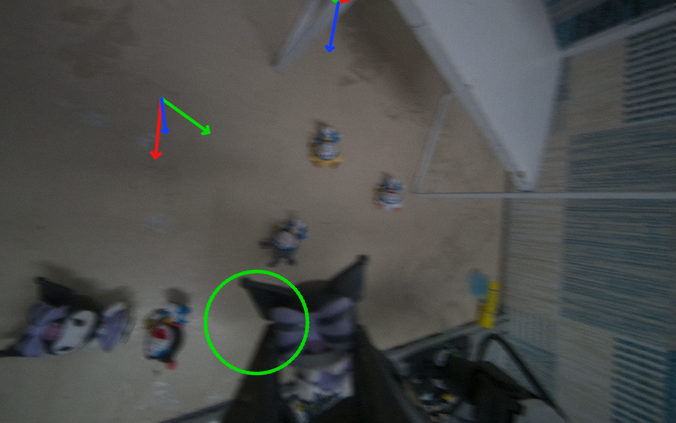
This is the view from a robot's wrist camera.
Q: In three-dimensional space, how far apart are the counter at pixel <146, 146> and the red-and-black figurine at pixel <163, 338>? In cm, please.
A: 15.7 centimeters
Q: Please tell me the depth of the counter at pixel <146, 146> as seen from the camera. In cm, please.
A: 21.3 centimeters
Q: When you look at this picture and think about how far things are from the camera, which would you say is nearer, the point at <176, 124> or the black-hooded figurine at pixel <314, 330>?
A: The black-hooded figurine at pixel <314, 330>
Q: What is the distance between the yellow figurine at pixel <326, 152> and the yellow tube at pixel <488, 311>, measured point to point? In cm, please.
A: 53.1 centimeters
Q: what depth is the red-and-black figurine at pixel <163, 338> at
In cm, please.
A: 20.1 centimeters
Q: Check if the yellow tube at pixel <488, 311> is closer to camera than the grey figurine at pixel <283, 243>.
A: No
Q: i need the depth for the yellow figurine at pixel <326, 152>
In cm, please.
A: 28.4 centimeters
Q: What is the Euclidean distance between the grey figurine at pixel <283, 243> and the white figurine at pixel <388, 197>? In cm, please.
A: 17.1 centimeters
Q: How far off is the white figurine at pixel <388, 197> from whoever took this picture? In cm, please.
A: 34.7 centimeters
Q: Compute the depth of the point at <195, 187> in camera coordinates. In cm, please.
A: 23.4 centimeters
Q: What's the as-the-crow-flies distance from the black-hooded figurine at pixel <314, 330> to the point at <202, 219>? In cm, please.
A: 19.6 centimeters
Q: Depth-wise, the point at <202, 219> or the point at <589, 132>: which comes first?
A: The point at <202, 219>
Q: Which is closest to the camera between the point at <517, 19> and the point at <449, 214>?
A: The point at <517, 19>
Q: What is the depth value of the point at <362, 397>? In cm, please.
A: 6.2 centimeters
